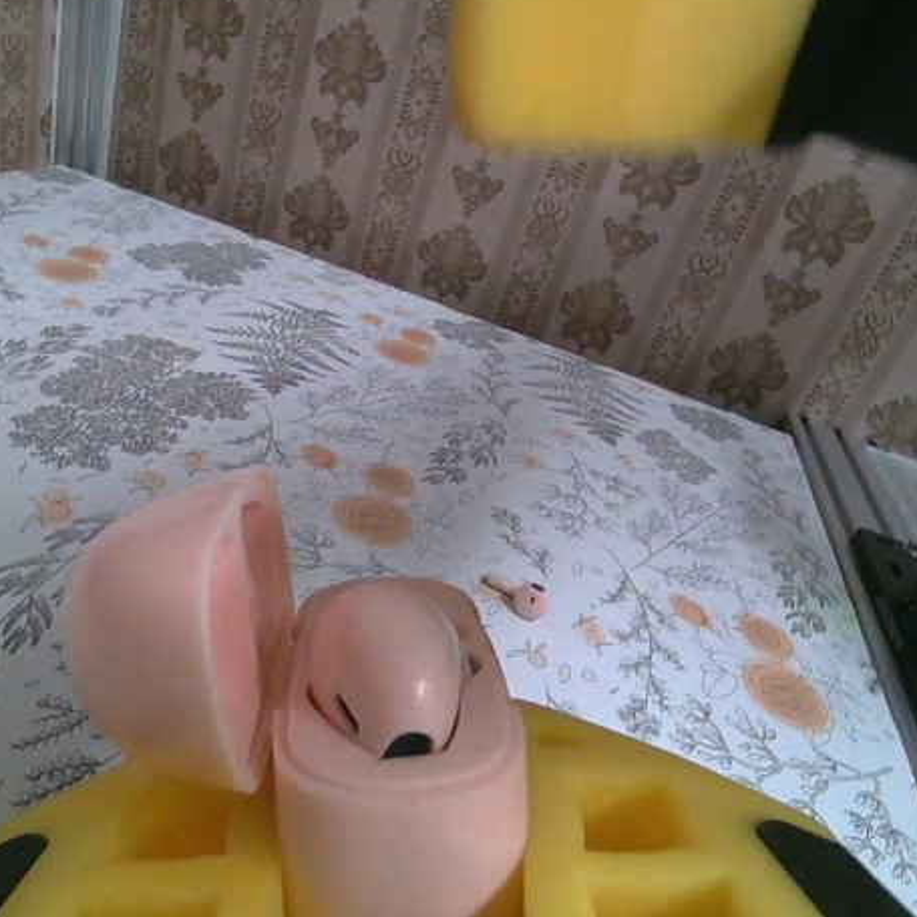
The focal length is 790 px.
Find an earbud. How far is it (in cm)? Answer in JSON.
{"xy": [389, 662], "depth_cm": 6.0}
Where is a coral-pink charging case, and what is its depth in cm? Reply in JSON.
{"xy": [188, 668], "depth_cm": 5.4}
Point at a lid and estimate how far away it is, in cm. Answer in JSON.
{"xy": [179, 598], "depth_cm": 5.6}
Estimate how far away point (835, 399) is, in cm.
67.4
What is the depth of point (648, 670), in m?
0.338
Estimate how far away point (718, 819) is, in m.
0.062
